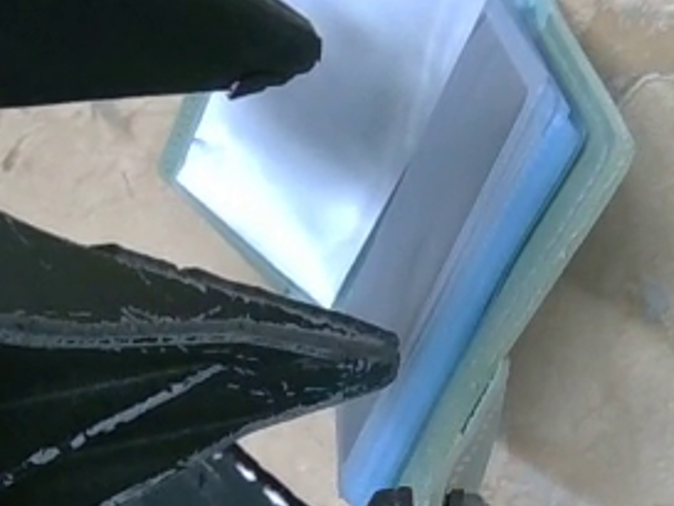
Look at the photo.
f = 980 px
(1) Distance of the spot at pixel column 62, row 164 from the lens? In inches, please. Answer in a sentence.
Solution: The spot at pixel column 62, row 164 appears at a camera distance of 13.1in.
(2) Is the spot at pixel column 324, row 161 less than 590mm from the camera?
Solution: Yes
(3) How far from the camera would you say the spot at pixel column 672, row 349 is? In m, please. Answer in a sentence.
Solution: Looking through the camera, the spot at pixel column 672, row 349 is about 0.199m away.
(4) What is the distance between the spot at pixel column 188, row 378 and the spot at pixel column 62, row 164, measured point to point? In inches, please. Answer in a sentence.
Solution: Measured point to point, the spot at pixel column 188, row 378 and the spot at pixel column 62, row 164 are 7.9in apart.
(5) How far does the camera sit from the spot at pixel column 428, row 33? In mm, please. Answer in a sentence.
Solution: The z-distance from the camera to the spot at pixel column 428, row 33 is 226mm.
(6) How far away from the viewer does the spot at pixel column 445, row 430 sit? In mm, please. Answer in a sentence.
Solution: The spot at pixel column 445, row 430 sits 170mm from the camera.
